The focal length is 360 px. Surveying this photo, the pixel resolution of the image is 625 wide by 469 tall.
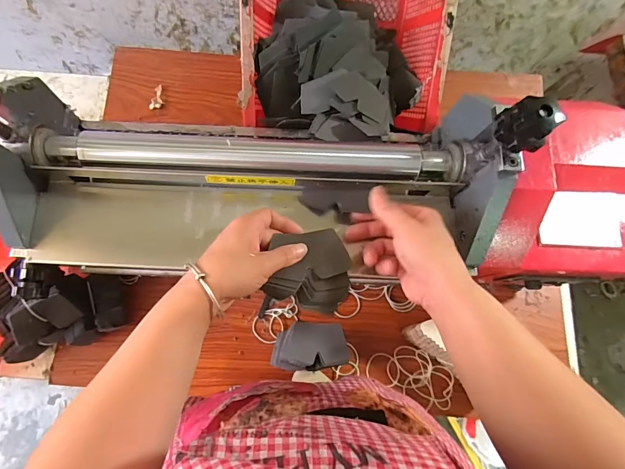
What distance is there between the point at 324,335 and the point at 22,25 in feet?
2.837

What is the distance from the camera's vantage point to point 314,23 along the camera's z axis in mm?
510

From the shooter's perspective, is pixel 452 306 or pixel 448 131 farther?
pixel 448 131

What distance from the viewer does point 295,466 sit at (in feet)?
0.723

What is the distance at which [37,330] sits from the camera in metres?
0.457

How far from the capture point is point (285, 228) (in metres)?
0.387

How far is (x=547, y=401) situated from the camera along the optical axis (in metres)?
0.293

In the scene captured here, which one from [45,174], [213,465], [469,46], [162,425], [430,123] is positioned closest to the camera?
[213,465]

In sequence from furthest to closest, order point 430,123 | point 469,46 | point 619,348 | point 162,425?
point 619,348, point 469,46, point 430,123, point 162,425

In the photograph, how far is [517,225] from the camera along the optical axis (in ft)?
1.389

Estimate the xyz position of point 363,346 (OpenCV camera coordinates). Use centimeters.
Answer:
(7.8, 17.6, 58.8)

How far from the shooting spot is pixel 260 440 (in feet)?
0.772

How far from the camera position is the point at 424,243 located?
345mm

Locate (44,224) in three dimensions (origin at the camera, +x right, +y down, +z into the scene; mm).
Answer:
(-313, -12, 392)

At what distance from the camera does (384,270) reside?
38.2 centimetres

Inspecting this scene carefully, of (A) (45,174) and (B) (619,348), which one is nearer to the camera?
(A) (45,174)

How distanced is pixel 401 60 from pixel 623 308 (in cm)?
126.4

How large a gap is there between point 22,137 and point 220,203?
22.3 cm

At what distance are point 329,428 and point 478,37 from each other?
877 mm

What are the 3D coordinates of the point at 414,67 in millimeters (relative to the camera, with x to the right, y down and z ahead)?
(161, -269, 609)

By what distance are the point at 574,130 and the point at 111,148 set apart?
549mm

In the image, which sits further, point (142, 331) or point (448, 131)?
point (448, 131)

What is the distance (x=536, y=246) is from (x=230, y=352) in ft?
1.427
